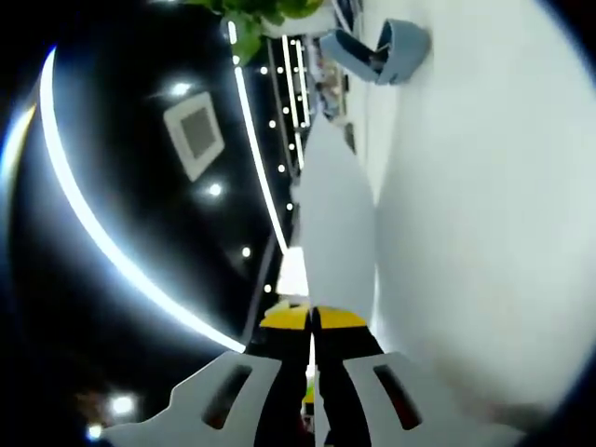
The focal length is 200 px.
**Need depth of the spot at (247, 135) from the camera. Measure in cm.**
373.6 centimetres

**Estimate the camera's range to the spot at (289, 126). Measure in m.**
5.541 metres

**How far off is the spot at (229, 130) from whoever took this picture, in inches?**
122.4 inches

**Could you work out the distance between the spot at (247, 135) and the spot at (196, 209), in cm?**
202.5 centimetres

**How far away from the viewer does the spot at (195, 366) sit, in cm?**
202.3 centimetres

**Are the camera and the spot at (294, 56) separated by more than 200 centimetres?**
yes

